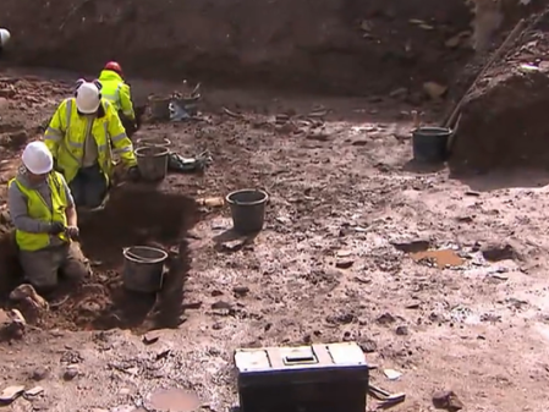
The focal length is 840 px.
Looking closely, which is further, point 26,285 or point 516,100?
point 516,100

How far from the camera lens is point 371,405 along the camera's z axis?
429 centimetres

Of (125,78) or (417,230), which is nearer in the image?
(417,230)

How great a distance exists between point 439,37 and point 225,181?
5165mm

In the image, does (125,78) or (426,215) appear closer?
(426,215)

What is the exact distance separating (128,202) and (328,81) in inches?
186

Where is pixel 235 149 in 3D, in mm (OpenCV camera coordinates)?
(-431, -613, 9141)

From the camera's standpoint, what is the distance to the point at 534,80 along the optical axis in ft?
28.1

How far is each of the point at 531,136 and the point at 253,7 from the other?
586 centimetres

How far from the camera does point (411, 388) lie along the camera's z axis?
447cm

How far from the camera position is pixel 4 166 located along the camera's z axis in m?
8.45

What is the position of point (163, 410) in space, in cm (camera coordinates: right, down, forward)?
(-56, 103, 422)

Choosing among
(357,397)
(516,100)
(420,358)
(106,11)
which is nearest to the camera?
(357,397)

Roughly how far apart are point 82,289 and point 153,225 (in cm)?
148

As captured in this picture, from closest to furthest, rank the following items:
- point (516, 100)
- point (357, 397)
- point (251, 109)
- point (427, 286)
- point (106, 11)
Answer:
point (357, 397), point (427, 286), point (516, 100), point (251, 109), point (106, 11)

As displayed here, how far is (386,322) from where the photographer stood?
5231 millimetres

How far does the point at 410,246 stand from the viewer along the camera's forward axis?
21.2 ft

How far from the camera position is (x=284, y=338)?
16.5ft

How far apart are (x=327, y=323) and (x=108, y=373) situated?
1400 millimetres

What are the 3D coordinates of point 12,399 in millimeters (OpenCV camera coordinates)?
(-1365, 1012, 4286)

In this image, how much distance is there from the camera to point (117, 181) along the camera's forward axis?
821 centimetres

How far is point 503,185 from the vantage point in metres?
7.80

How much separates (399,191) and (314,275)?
80.2 inches
